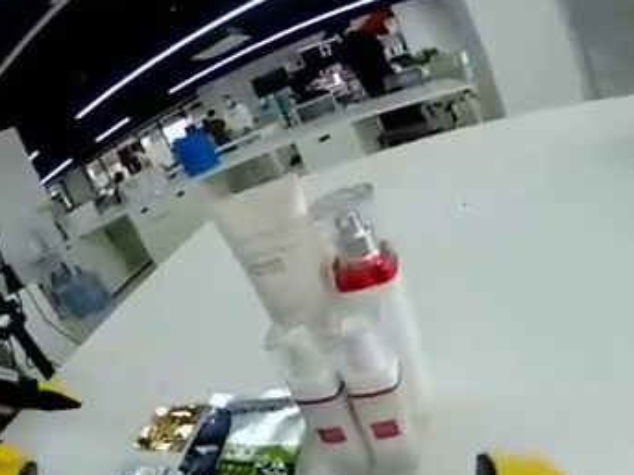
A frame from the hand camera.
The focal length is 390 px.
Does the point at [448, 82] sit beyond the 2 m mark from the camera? yes
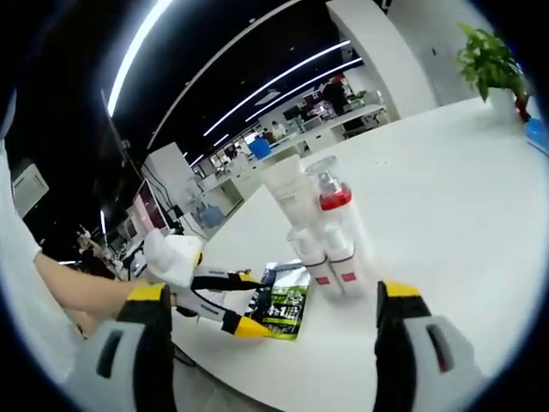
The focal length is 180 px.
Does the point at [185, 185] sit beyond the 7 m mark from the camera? no
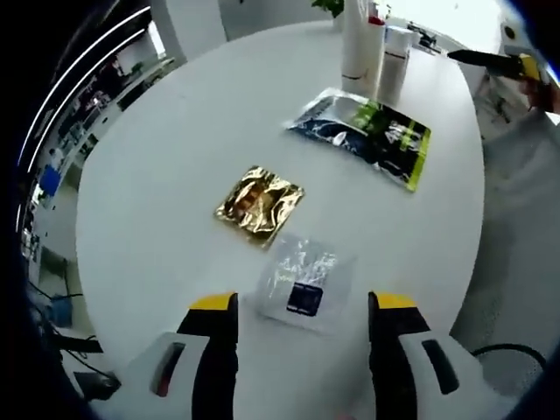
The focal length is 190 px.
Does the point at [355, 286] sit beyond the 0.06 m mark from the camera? yes
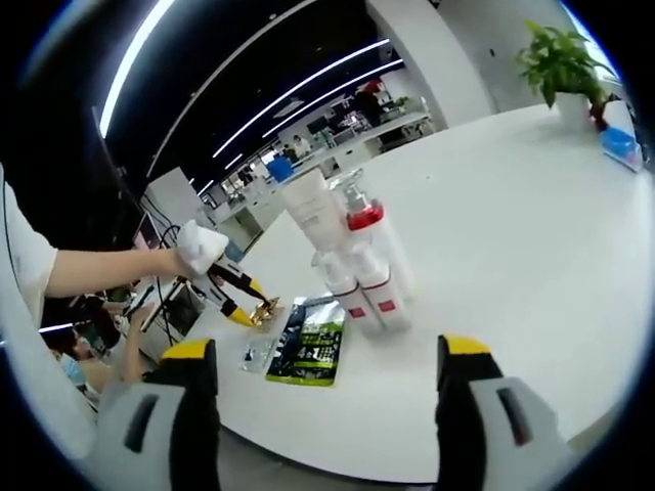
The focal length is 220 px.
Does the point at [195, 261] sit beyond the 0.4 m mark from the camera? no
